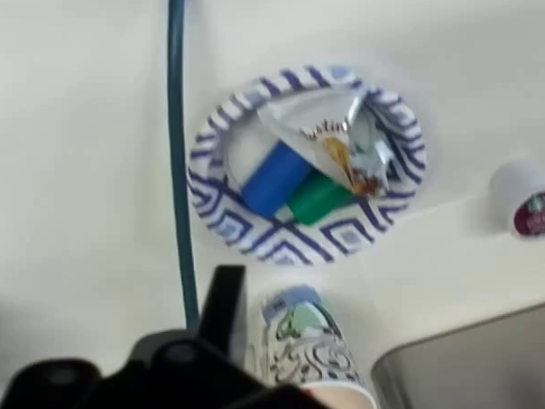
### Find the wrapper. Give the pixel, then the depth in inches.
x=338, y=134, 15.0 inches

